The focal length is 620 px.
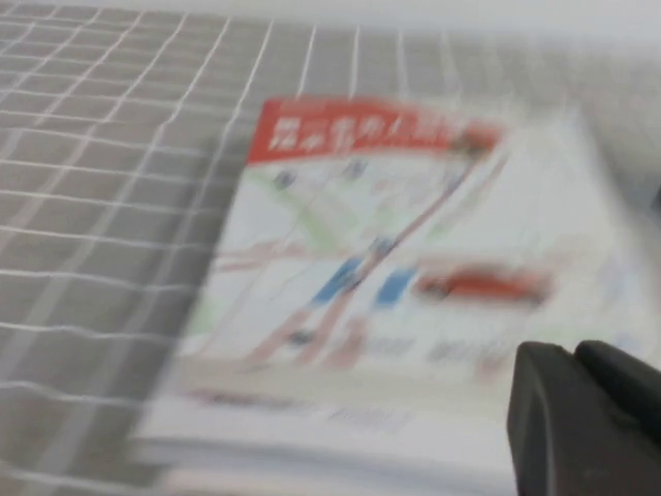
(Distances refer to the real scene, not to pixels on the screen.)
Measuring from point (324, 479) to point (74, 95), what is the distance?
43.2 centimetres

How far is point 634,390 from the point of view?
0.093 meters

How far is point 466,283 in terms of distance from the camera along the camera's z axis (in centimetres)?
27.5

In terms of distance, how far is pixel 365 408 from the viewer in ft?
0.775

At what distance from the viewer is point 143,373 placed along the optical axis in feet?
0.960

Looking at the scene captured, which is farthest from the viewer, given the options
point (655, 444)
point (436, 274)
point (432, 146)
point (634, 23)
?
point (634, 23)

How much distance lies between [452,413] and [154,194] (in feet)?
0.860

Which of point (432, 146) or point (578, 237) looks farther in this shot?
point (432, 146)

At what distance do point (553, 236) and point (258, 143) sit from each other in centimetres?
17.4

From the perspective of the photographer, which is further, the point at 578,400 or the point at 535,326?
the point at 535,326

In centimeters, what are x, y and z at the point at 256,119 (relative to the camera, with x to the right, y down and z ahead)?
(-5.7, -11.5, 52.5)

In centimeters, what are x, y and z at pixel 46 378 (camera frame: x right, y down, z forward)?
(-12.5, 5.5, 28.4)

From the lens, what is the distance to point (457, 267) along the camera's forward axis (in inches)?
11.17

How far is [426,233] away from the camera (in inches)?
11.92

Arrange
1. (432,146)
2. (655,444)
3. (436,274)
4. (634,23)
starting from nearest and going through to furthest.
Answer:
(655,444)
(436,274)
(432,146)
(634,23)

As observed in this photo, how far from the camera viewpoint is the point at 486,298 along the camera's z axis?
268 mm

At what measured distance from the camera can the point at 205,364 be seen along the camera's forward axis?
231mm

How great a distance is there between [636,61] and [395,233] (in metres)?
0.540

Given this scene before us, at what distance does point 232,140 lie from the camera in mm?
489

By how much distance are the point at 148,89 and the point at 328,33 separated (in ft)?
0.800

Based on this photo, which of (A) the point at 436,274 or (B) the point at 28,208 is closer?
(A) the point at 436,274

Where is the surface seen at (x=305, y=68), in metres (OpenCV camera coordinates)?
(-0.019, -0.186, 0.621)

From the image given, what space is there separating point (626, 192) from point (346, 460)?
35.7 cm
